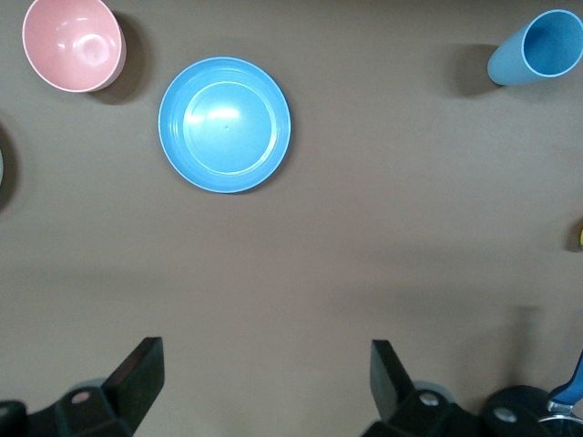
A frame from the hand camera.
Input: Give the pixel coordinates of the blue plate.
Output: <224, 125>
